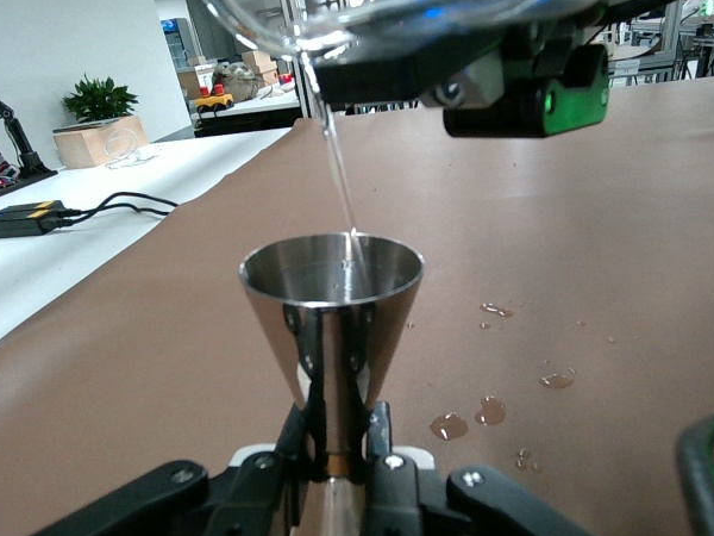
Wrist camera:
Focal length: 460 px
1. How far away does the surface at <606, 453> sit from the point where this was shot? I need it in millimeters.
roughly 241 millimeters
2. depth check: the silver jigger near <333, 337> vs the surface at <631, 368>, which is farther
the surface at <631, 368>
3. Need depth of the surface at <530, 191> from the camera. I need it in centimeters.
roughly 60.0 centimeters
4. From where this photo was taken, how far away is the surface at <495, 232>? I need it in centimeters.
roughly 50.3 centimeters
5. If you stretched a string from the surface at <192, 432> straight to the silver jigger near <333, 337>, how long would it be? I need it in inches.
roughly 9.4 inches
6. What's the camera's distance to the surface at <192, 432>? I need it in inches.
roughly 11.9 inches
